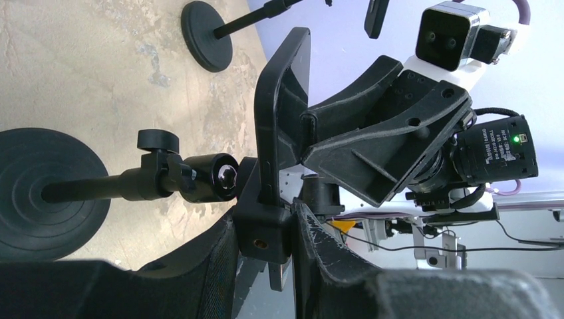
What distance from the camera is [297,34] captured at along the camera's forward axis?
128 millimetres

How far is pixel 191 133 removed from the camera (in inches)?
16.57

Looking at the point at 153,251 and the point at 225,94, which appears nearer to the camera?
the point at 153,251

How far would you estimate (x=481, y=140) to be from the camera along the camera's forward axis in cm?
24.9

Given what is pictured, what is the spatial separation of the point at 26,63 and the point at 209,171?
22.5 centimetres

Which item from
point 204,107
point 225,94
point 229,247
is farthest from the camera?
point 225,94

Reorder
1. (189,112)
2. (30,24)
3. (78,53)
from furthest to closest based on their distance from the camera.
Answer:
(189,112), (78,53), (30,24)

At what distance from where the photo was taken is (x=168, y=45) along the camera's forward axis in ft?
1.310

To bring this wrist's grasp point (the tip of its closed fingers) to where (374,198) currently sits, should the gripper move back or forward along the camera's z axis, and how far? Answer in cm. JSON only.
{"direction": "forward", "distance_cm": 6.0}

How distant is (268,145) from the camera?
10.9 centimetres

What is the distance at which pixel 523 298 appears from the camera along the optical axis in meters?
0.031

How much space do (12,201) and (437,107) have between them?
1.038 ft

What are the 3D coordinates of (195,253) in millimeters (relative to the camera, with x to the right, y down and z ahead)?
(-27, 28, 86)

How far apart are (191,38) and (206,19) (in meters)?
0.059

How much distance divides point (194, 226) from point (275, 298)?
0.867 ft

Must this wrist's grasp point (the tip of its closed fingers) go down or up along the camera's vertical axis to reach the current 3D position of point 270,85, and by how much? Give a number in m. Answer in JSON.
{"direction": "up", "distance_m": 0.051}

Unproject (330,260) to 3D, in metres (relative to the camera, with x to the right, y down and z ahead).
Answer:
(0.012, 0.027, 0.079)

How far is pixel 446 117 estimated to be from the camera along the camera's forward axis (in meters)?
0.197

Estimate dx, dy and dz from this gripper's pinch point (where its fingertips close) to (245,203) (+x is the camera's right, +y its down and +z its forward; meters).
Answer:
(-0.010, -0.007, -0.023)

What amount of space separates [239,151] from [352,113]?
0.341 metres

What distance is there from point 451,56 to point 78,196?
0.302 m

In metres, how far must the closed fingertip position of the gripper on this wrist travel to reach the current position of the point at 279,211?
0.029

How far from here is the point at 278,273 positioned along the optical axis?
153 mm

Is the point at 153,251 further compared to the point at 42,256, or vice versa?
the point at 153,251

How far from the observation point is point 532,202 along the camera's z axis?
2.218 ft

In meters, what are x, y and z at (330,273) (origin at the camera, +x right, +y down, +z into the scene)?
(0.010, 0.025, 0.064)

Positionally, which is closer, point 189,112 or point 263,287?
point 189,112
